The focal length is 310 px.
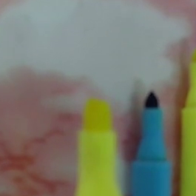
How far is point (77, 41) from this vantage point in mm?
113

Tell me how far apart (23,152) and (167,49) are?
7.3cm

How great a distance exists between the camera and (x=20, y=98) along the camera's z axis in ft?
0.336

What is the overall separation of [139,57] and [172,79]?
0.060 feet

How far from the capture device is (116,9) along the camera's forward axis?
0.121 meters

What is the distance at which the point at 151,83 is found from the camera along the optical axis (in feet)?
0.410

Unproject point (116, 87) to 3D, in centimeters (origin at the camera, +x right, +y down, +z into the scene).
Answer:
(0.7, -0.4, 11.8)

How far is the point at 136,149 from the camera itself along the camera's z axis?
119 millimetres

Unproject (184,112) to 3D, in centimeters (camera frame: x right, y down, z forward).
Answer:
(3.5, 0.5, 12.4)

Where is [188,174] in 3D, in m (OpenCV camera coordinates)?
(0.037, 0.031, 0.119)

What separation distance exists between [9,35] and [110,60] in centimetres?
3.9

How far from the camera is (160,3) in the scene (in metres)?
0.131

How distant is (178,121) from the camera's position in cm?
12.9

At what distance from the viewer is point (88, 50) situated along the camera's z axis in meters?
0.114

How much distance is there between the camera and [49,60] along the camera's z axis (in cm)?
10.8
